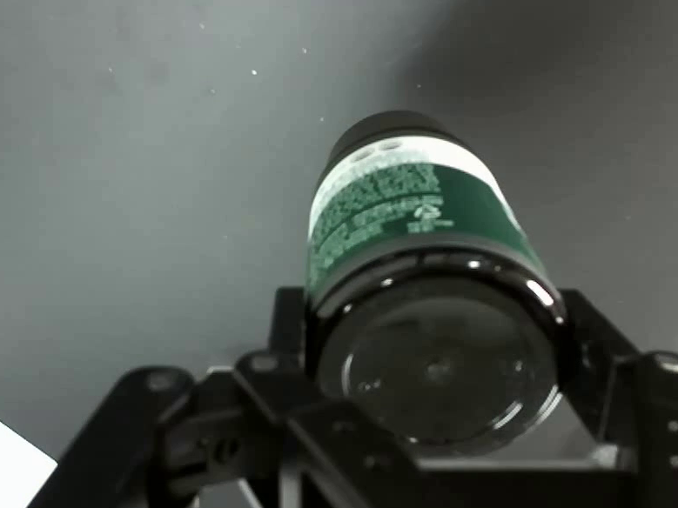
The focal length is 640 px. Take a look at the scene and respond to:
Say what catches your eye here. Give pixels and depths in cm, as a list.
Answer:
- bottle (420, 205): 14.9 cm

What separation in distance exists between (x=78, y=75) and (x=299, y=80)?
130mm

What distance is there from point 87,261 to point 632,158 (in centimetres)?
34.7

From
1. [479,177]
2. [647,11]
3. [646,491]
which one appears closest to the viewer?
[646,491]

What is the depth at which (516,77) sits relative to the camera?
357 mm

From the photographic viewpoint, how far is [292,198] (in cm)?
39.6

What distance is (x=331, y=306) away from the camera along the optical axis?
13.8cm

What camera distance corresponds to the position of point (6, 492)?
0.479 meters

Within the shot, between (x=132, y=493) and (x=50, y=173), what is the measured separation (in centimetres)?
35.5

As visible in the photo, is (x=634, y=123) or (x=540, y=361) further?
(x=634, y=123)

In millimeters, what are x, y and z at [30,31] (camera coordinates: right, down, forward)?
(-175, -126, 356)

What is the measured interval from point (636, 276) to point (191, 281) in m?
0.286

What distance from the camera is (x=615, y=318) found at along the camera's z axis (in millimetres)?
422

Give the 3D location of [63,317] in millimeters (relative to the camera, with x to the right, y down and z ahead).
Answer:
(-197, 45, 447)

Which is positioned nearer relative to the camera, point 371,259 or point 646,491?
point 646,491

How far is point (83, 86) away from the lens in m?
0.369

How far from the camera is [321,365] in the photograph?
14.1 cm

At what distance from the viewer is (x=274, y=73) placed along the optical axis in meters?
0.361
